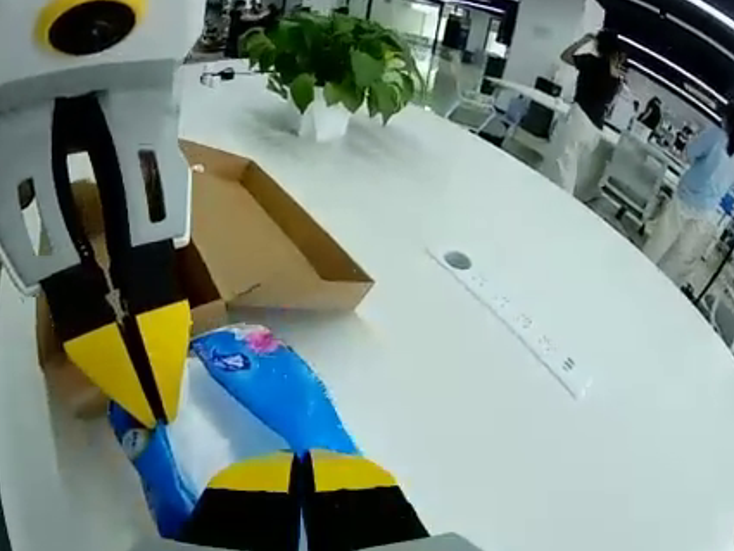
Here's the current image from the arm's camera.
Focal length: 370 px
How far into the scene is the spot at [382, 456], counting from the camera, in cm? The spot at [382, 456] sits about 27.8 cm away.
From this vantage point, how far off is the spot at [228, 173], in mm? 497 mm from the camera.
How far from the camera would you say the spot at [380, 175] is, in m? Estimated at 0.666 m.
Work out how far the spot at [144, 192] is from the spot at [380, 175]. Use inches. approx 23.3 in
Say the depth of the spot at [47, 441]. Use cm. Looks like 19.8 cm.
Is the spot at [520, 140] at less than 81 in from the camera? no
